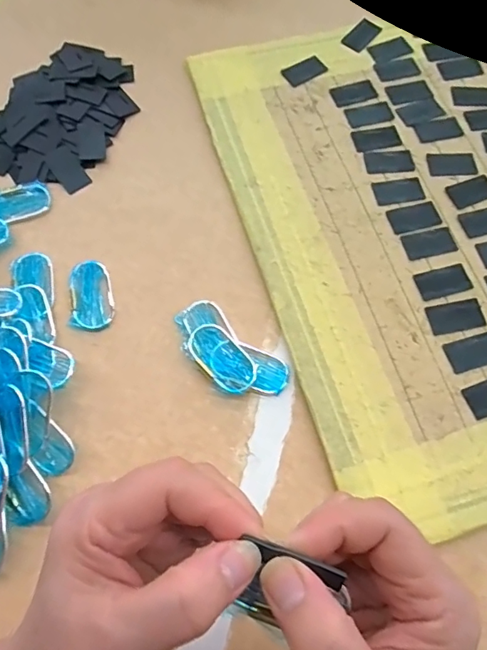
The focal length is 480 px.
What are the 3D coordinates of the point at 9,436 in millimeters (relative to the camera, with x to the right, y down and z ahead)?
(-151, 72, 313)

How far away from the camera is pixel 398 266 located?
1.267 ft

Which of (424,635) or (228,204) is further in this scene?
(228,204)

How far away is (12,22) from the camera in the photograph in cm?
49.5

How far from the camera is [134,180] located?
0.424 metres

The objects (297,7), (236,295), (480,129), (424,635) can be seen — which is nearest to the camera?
(424,635)

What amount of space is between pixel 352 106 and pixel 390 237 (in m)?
0.144

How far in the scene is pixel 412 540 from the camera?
18.9 cm

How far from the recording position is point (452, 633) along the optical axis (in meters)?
0.180

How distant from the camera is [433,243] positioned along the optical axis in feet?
1.290

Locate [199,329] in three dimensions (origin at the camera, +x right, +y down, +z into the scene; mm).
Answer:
(-33, 3, 365)

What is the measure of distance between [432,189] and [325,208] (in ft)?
0.307

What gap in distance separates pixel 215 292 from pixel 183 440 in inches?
4.60

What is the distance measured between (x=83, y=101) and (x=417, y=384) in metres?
0.385

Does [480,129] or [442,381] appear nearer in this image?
[442,381]

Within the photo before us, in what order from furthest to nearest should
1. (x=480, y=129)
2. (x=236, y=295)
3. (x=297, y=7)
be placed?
1. (x=297, y=7)
2. (x=480, y=129)
3. (x=236, y=295)

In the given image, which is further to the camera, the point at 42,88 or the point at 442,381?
the point at 42,88

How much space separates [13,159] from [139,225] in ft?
0.445

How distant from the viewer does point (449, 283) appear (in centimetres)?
37.9

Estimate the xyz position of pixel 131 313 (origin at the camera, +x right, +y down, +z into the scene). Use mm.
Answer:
(-87, -9, 377)

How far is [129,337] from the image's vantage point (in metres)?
0.369

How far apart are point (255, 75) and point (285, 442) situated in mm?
345

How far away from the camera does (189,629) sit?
165mm
